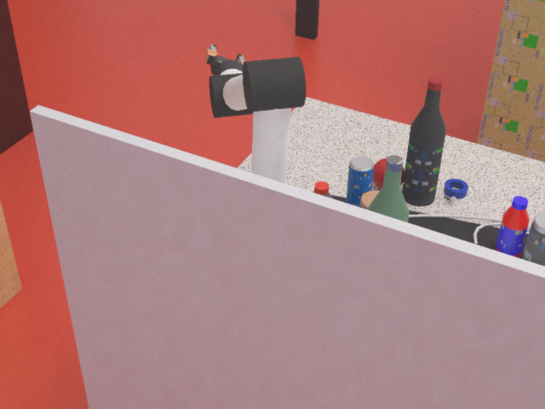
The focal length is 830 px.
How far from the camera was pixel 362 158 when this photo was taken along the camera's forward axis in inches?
69.50

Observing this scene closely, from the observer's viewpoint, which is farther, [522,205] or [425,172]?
[425,172]

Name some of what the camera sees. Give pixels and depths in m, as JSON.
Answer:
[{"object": "can", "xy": [358, 179], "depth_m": 1.748}]

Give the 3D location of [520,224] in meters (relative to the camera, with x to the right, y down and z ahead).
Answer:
(0.497, 0.040, 1.652)

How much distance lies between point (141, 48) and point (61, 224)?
2.663 metres

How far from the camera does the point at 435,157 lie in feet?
5.823

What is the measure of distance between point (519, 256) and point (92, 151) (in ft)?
3.088

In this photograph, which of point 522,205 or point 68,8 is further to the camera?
point 68,8

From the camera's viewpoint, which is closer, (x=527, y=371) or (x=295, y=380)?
(x=527, y=371)

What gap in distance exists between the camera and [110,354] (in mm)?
1533

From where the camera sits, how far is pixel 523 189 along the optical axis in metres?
1.907

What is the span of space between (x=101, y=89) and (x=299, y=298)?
260.6 centimetres

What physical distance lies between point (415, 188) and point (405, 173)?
0.040 m

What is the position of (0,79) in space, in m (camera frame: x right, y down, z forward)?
(-1.014, -0.465, 3.075)

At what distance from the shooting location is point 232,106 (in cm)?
161.6

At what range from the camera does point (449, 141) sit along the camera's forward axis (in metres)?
2.064

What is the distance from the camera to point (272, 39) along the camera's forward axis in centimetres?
399.4

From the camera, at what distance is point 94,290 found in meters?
1.442
